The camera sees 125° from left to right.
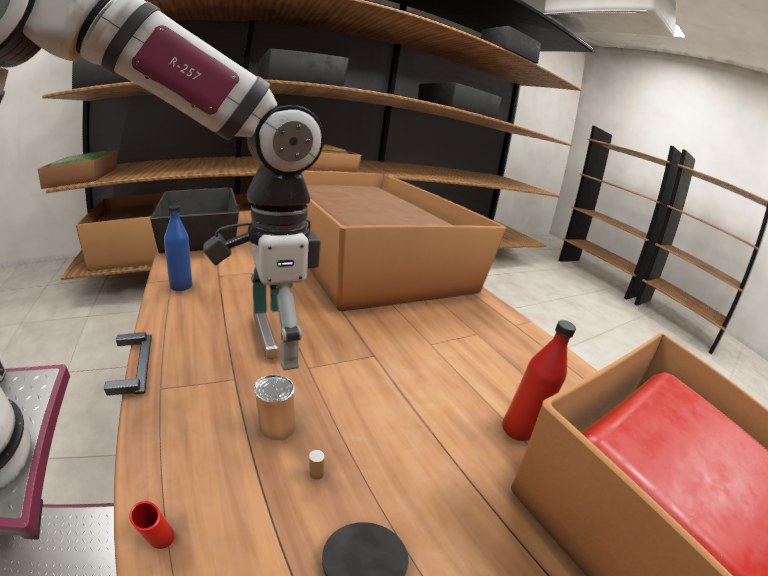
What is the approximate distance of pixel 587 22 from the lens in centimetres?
247.8

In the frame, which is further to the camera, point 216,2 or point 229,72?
point 216,2

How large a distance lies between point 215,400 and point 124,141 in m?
2.943

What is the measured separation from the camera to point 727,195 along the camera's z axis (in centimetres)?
278.4

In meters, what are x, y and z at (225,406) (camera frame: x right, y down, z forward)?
(-0.261, 0.195, 0.520)

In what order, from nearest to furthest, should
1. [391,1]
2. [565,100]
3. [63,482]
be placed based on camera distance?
1. [63,482]
2. [391,1]
3. [565,100]

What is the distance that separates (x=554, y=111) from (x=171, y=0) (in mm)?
4904

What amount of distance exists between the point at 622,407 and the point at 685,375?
26.2 centimetres

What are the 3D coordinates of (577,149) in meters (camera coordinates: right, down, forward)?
(3.108, -2.225, 4.785)

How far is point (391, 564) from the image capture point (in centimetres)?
31.8

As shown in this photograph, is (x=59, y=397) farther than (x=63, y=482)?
No

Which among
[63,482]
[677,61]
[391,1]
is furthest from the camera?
[677,61]

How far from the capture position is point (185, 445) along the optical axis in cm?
43.1

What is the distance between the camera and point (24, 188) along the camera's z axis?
1.942 m

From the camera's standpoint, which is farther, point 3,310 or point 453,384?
point 3,310

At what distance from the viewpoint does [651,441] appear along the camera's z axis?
0.352 metres

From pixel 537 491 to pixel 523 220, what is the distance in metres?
5.181

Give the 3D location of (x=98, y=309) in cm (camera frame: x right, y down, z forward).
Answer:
(-197.4, 14.9, 188.1)

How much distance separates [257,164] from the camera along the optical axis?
2.392 meters

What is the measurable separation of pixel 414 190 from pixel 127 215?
2.131 metres

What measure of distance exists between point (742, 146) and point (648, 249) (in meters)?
2.070

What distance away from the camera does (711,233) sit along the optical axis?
3074 millimetres

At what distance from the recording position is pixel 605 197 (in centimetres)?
449.4
